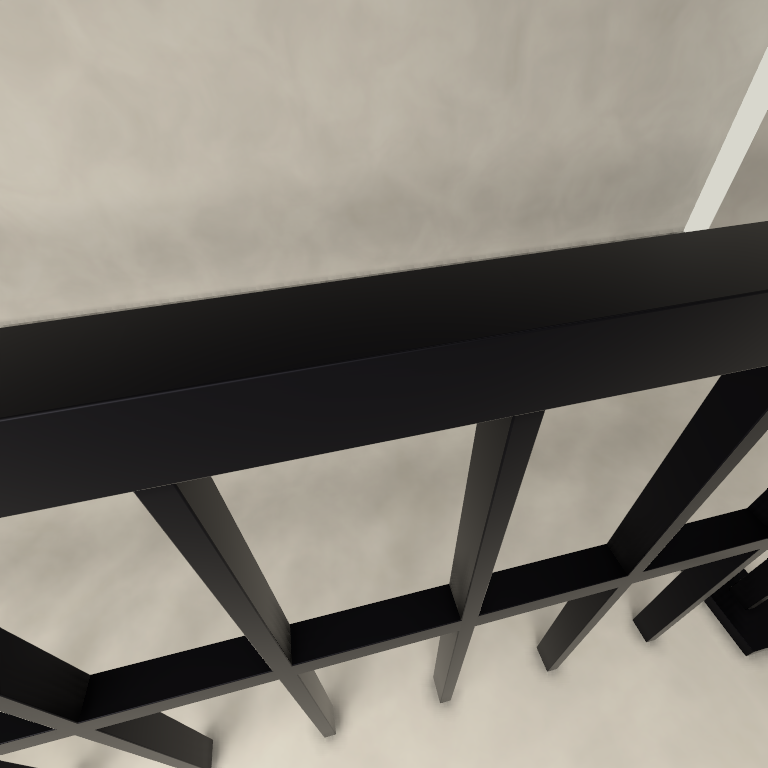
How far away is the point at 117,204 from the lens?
220.7 centimetres

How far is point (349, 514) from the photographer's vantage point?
1.478m

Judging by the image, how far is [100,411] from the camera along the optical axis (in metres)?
0.227

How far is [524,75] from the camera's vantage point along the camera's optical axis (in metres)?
2.237

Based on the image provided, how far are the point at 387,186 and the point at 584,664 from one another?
2401 mm

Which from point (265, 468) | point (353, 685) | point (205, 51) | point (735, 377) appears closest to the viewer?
point (735, 377)

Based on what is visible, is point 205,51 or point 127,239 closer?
point 205,51

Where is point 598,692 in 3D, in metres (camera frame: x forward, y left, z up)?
(1.075, -0.556, -0.800)

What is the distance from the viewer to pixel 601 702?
105.9cm

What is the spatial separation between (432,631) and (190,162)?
2408 millimetres

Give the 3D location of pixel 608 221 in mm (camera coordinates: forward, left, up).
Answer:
(2947, -1596, 1155)

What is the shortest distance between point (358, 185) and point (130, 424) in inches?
97.47

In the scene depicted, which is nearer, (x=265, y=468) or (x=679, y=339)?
(x=679, y=339)

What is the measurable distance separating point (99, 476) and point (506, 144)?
278.9cm

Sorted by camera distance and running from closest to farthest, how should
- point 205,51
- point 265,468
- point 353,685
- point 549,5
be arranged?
point 353,685 → point 265,468 → point 205,51 → point 549,5

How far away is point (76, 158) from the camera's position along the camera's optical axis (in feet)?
6.693

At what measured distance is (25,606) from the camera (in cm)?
128.2

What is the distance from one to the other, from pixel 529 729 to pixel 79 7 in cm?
298.7

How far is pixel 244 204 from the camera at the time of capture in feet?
7.693

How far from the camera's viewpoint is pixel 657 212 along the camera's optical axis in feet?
9.806

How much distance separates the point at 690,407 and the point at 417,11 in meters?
2.212

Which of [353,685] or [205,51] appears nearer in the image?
[353,685]

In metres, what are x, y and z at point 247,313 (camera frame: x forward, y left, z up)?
(0.285, 0.094, 0.049)
